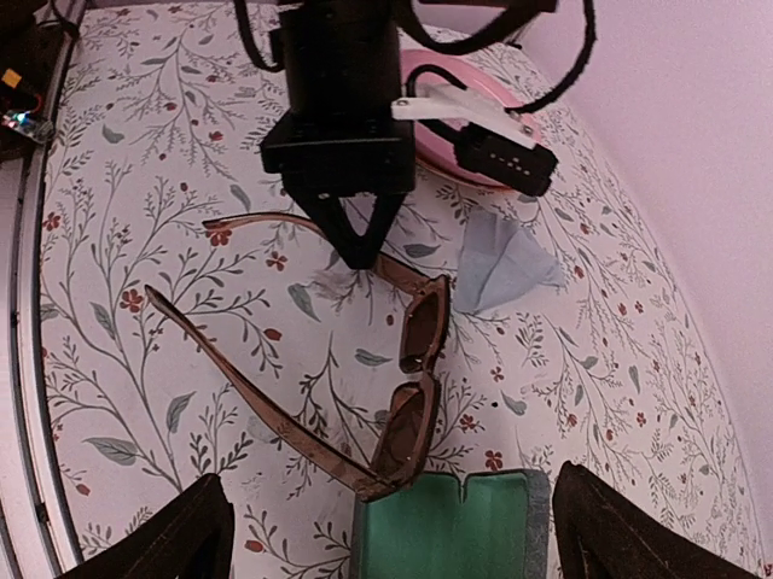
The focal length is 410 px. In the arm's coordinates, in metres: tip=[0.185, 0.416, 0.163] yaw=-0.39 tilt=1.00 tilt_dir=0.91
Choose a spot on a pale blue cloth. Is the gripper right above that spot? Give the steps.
Pale blue cloth: pixel (503, 262)
Going straight down, the gripper lands at: (294, 494)
Offset right in the picture ≈ 0.159 m
Offset up in the picture ≈ 0.184 m
Picture right, in the arm's axes = (cos(yaw), sin(yaw)) = (cos(-0.39), sin(-0.39)) = (0.925, -0.380)
Picture up, in the arm's axes = (-sin(yaw), cos(yaw)) = (0.380, 0.925)
Move = offset right · picture right + offset up · picture up = 0.159 · (0.925, -0.380) + 0.184 · (0.380, 0.925) = (0.217, 0.110) m
New position = tip + move = (0.185, 0.416) + (0.217, 0.110) = (0.402, 0.526) m
Length of the move = √(0.217² + 0.110²) = 0.243 m
Lined up (within 0.02 m)? 0.243 ≥ 0.02, so no
